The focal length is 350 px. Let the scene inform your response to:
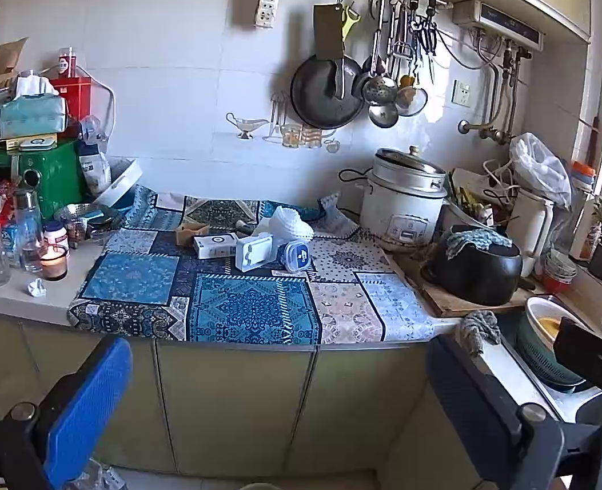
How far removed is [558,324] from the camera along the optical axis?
2.252 ft

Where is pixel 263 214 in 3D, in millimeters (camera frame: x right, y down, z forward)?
(-121, -96, 1123)

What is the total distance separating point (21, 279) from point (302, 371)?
0.68m

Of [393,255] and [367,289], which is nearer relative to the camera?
[367,289]

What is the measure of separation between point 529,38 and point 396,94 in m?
0.58

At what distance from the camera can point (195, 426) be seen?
0.80m

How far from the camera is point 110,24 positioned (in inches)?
31.71

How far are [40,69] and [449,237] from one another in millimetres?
1332

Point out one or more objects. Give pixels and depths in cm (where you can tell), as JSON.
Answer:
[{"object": "white box", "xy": [215, 245], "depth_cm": 85.1}, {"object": "crumpled white paper ball", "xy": [36, 288], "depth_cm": 57.2}, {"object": "white foam net", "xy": [290, 221]}, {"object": "lit candle", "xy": [54, 261], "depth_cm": 62.5}, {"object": "white package", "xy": [254, 254], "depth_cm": 82.3}, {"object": "blue patterned cloth", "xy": [250, 304], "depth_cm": 70.8}]

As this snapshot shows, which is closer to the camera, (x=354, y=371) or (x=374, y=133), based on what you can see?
(x=354, y=371)

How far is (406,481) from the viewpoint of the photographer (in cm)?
84.6

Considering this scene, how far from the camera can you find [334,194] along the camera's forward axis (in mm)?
1063

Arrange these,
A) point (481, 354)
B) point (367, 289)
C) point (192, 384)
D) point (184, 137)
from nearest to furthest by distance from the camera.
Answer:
point (481, 354) → point (192, 384) → point (367, 289) → point (184, 137)

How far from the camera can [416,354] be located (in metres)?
0.78

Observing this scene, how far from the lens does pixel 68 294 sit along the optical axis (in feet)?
2.00

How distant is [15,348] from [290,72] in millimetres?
1076

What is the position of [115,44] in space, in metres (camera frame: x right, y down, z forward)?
(-0.560, -0.615, 0.838)

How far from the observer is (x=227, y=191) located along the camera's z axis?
3.643 feet
